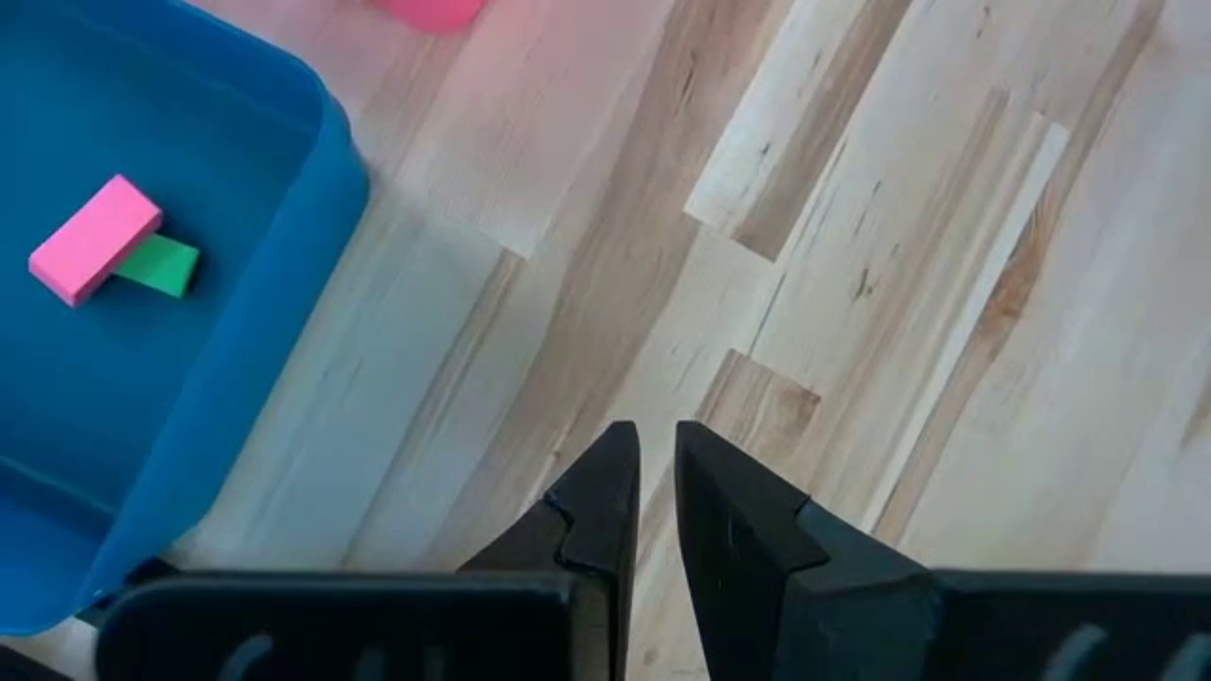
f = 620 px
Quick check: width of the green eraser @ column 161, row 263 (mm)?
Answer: 22 millimetres
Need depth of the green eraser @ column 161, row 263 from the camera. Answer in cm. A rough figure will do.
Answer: 23 centimetres
